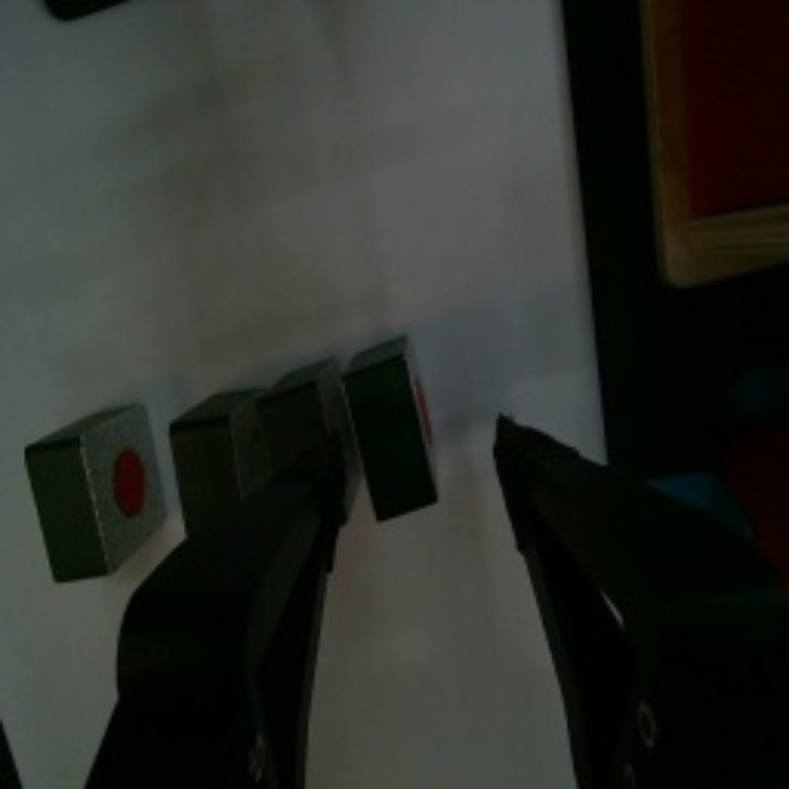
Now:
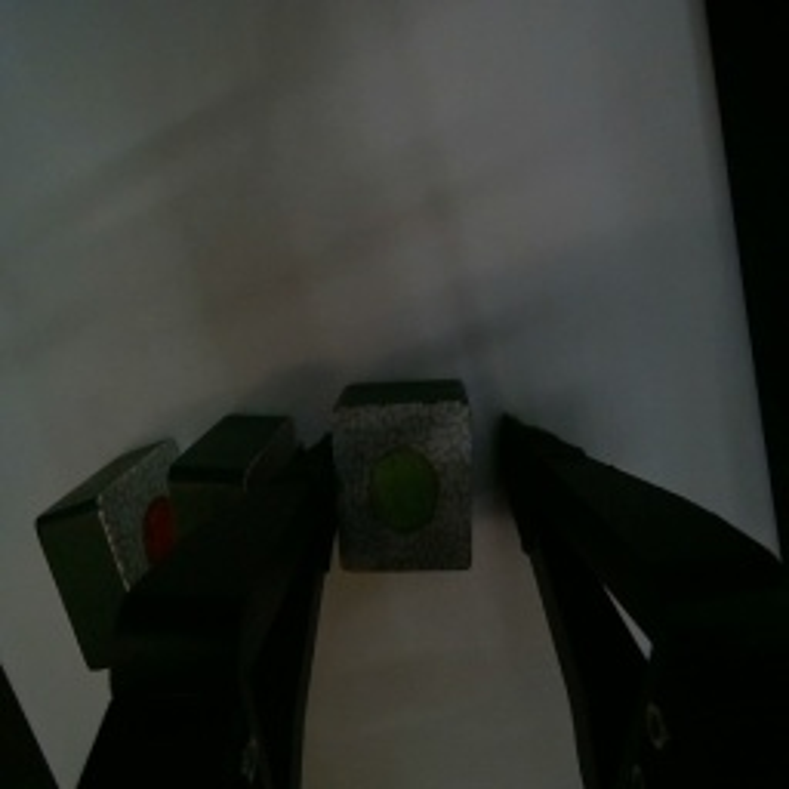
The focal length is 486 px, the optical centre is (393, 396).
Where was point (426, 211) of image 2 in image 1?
[367, 255]
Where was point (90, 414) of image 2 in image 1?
[72, 374]
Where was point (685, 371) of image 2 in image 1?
[552, 408]
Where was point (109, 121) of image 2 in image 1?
[118, 138]
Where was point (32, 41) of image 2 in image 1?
[60, 64]
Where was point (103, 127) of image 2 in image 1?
[112, 142]
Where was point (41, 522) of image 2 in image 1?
[29, 451]
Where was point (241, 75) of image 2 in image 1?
[231, 125]
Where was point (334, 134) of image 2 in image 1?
[300, 183]
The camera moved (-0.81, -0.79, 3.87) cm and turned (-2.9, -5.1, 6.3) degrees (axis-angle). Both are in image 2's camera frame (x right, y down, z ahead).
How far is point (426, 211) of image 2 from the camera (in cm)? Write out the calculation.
Match in image 1: (367, 255)
Lens distortion: small, but non-square pixels can throw off triangulation
Estimated depth ≈ 13.8 cm
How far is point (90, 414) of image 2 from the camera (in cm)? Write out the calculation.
Match in image 1: (72, 374)
Lens distortion: small
Corrected for the turn = (72, 374) rotated by (2.9, 5.1, -6.3) degrees = (129, 382)
Shift in x = 129 − 90 = 39 px
Pixels from centre = 129 − 393 = -264 px
Depth = (focal length × move right − pixels from centre × move ahead) ÷ shift = (486 × (-0.81) − (-264) × 3.87) ÷ 39 = (-393.66 − (-1021.68)) ÷ 39 = 628.02 ÷ 39 = 16.1 cm
